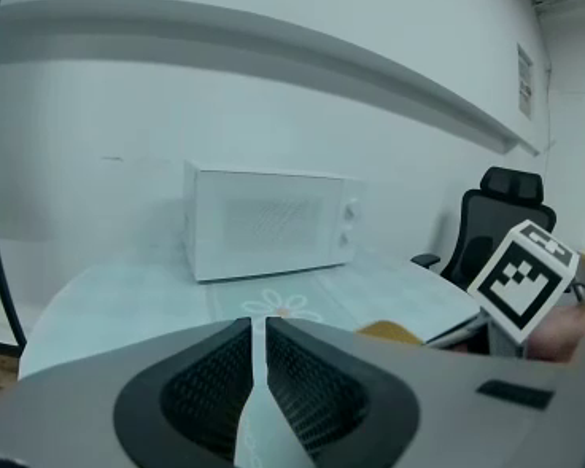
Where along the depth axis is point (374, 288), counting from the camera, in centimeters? 60.9 cm.
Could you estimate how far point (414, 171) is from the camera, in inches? 46.9 in.
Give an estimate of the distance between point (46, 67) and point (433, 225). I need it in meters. 1.984 m.
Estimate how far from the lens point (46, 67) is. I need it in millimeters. 425 mm.
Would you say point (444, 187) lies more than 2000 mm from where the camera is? No.
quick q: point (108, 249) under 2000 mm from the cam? Yes.
